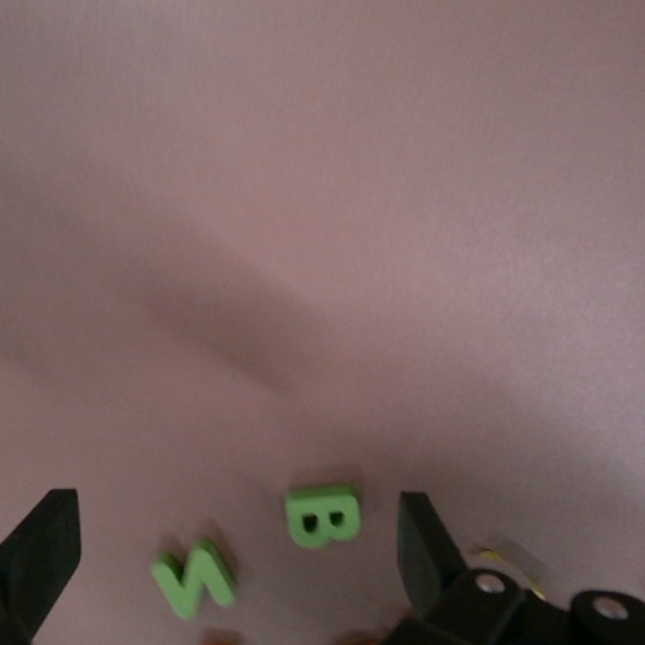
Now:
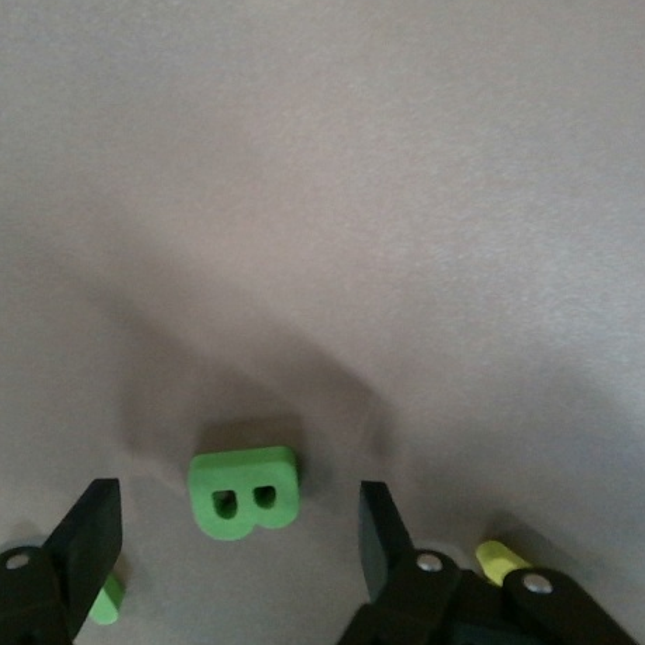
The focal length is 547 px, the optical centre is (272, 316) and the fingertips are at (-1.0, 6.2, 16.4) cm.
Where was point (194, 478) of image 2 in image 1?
[289, 506]
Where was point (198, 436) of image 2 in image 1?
[291, 477]
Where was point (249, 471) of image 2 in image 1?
[325, 501]
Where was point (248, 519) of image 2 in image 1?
[325, 534]
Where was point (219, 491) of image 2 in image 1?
[306, 515]
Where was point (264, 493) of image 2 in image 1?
[337, 516]
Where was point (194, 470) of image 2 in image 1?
[289, 500]
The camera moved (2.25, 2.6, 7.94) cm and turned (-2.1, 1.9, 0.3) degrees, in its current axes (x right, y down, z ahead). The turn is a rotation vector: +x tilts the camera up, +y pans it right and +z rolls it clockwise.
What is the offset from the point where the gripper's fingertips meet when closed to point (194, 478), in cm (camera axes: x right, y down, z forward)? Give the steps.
Match in image 1: (289, 506)
Lens distortion: small
With the camera's turn undone = (289, 506) rotated by (2.1, -1.9, -0.3) degrees = (272, 484)
Parallax in x = 272 - 194 = 78 px
Pixels from centre = 272 - 272 = 0 px
Depth = (focal length * move right - pixels from centre * move ahead) / parallax = (547 * 2.25 - 0 * 7.94) / 78 = (1230.75 - 0) / 78 = 1230.75 / 78 = 15.8 cm
Right of the camera = (x - centre x) * depth / focal length = (194 - 272) * 15.8 / 547 = -2.3 cm
Down from the camera = (y - centre y) * depth / focal length = (478 - 316) * 15.8 / 547 = 4.7 cm
From the fingertips = (right, down, depth) - fingertips = (-2.3, 4.7, 15.8) - (-1.0, 6.2, 16.4) = (-1.3, -1.5, -0.6) cm
Between the fingers? maybe
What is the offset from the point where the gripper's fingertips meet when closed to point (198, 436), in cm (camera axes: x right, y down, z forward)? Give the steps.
Match in image 1: (291, 477)
Lens distortion: small
With the camera's turn undone = (291, 477) rotated by (2.1, -1.9, -0.3) degrees = (274, 455)
Parallax in x = 274 - 198 = 76 px
Pixels from centre = 274 - 272 = 2 px
Depth = (focal length * move right - pixels from centre * move ahead) / parallax = (547 * 2.25 - 2 * 7.94) / 76 = (1230.75 - 15.88) / 76 = 1214.87 / 76 = 16.0 cm
Right of the camera = (x - centre x) * depth / focal length = (198 - 272) * 16.0 / 547 = -2.2 cm
Down from the camera = (y - centre y) * depth / focal length = (436 - 316) * 16.0 / 547 = 3.5 cm
From the fingertips = (right, down, depth) - fingertips = (-2.2, 3.5, 16.0) - (-1.0, 6.2, 16.4) = (-1.2, -2.7, -0.4) cm
Between the fingers? no
